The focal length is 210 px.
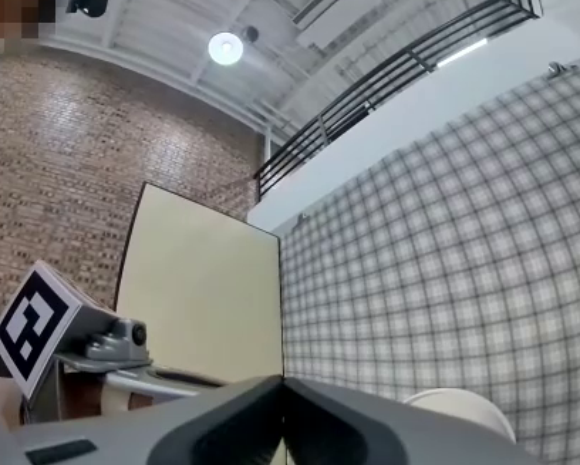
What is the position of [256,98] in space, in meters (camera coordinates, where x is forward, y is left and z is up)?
(4.390, 0.680, 2.897)

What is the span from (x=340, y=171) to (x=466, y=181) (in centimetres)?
152.3

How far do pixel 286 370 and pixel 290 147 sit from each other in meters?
3.147

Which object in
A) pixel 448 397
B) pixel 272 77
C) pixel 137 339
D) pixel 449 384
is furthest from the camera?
pixel 272 77

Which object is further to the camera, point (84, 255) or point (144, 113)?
point (144, 113)

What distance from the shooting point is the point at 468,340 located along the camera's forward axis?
0.437 m

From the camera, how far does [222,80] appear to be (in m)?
4.038

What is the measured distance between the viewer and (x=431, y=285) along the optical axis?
575 mm

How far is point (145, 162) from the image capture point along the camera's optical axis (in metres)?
2.691

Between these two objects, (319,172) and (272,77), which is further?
(272,77)

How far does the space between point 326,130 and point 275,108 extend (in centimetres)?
245.2

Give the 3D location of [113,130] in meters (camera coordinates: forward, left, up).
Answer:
(2.549, 2.530, 1.620)

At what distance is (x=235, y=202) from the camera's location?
342.3 centimetres

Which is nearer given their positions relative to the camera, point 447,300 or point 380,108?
point 447,300

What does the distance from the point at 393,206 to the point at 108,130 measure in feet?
12.234

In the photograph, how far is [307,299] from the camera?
1033 mm

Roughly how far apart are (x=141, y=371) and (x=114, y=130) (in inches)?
151.42

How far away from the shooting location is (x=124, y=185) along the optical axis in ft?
7.704

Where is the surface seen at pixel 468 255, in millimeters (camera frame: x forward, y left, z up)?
(517, -506, -44)

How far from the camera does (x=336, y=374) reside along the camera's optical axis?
0.745m

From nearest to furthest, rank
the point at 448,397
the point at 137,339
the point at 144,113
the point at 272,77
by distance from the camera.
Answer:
the point at 137,339, the point at 448,397, the point at 144,113, the point at 272,77

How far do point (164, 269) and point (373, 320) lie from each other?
86.1 cm

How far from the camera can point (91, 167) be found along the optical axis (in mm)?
2133
